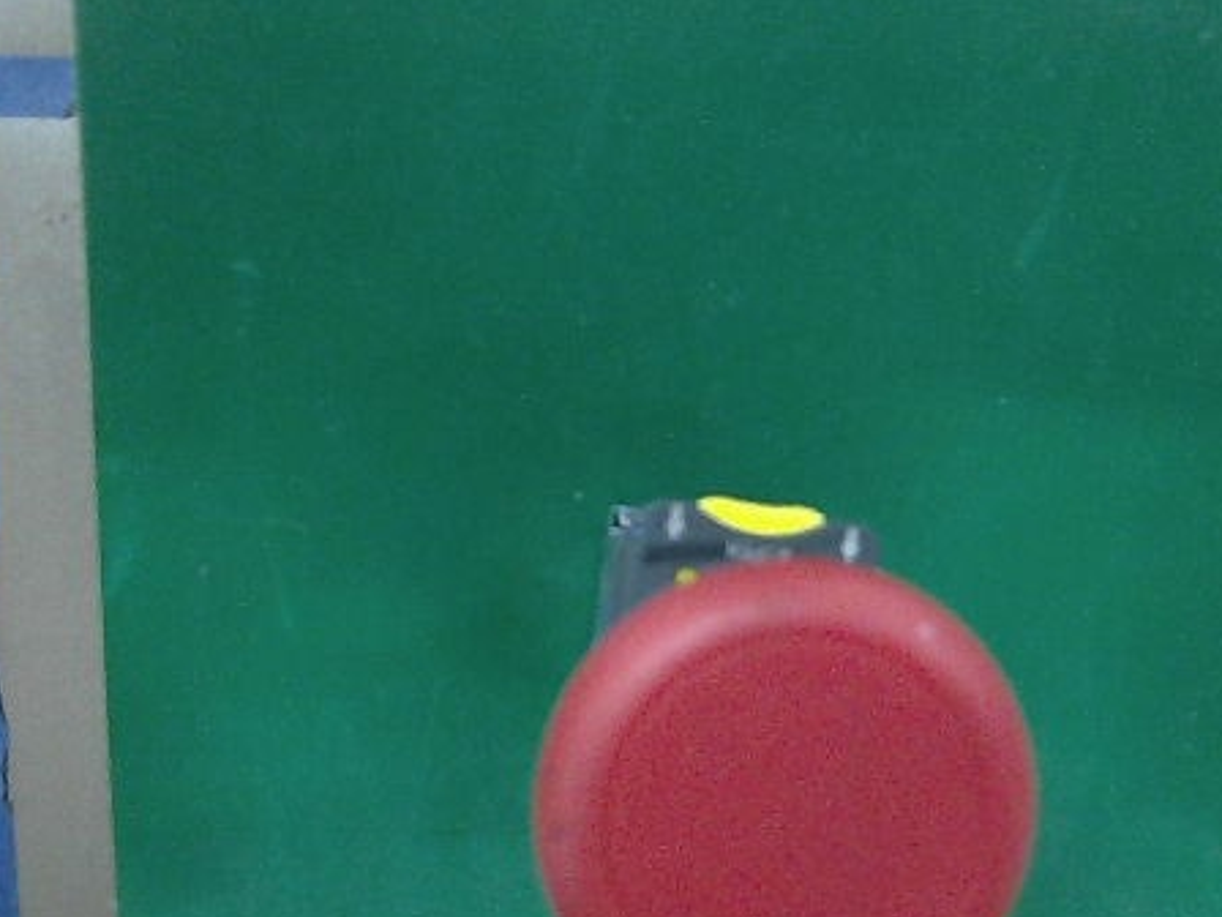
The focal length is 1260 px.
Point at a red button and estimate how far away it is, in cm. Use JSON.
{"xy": [786, 790], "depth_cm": 14.1}
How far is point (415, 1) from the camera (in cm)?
14.9
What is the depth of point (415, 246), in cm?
15.3
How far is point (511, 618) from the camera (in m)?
0.161
